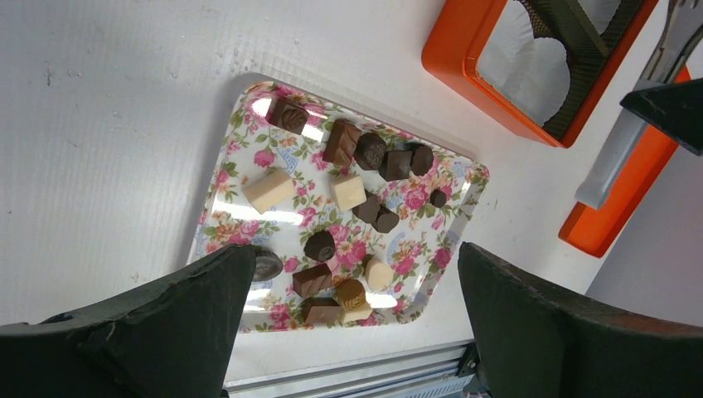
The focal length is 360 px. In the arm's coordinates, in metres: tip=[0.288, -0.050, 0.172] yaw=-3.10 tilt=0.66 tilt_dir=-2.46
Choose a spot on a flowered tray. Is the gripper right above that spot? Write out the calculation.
Flowered tray: at (259, 147)
Where the gripper would land: (244, 140)
Error right in the image ≈ 0.011 m
Error up in the image ≈ -0.006 m
Image right, in the arm's axes = (cos(yaw), sin(yaw)) = (cos(-3.10), sin(-3.10)) = (-0.999, -0.042)
Image up, in the arm's axes = (-sin(yaw), cos(yaw)) = (0.042, -0.999)
Move = error right × image right + error up × image up = 0.011 × (-0.999, -0.042) + (-0.006) × (0.042, -0.999) = (-0.011, 0.006) m
New position = tip + move = (0.288, -0.050) + (-0.011, 0.006) = (0.277, -0.044) m
Length of the move = √((-0.011)² + 0.006²) = 0.013 m
Lined up (within 0.02 m)? 0.013 < 0.02, so yes
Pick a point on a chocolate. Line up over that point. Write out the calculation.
Chocolate: at (345, 134)
Where the gripper would land: (244, 140)
Error right in the image ≈ 0.078 m
Error up in the image ≈ -0.004 m
Image right, in the arm's axes = (cos(yaw), sin(yaw)) = (cos(-3.10), sin(-3.10)) = (-0.999, -0.042)
Image up, in the arm's axes = (-sin(yaw), cos(yaw)) = (0.042, -0.999)
Move = error right × image right + error up × image up = 0.078 × (-0.999, -0.042) + (-0.004) × (0.042, -0.999) = (-0.078, 0.001) m
New position = tip + move = (0.288, -0.050) + (-0.078, 0.001) = (0.210, -0.049) m
Length of the move = √((-0.078)² + 0.001²) = 0.078 m
Lined up to begin with (within 0.02 m)? 0.078 ≥ 0.02, so no
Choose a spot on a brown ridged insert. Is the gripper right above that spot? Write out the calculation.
Brown ridged insert: at (557, 20)
Where the gripper would land: (244, 140)
Error right in the image ≈ 0.316 m
Error up in the image ≈ 0.077 m
Image right, in the arm's axes = (cos(yaw), sin(yaw)) = (cos(-3.10), sin(-3.10)) = (-0.999, -0.042)
Image up, in the arm's axes = (-sin(yaw), cos(yaw)) = (0.042, -0.999)
Move = error right × image right + error up × image up = 0.316 × (-0.999, -0.042) + 0.077 × (0.042, -0.999) = (-0.312, -0.090) m
New position = tip + move = (0.288, -0.050) + (-0.312, -0.090) = (-0.024, -0.140) m
Length of the move = √((-0.312)² + (-0.090)²) = 0.325 m
Lined up (within 0.02 m)? 0.325 ≥ 0.02, so no
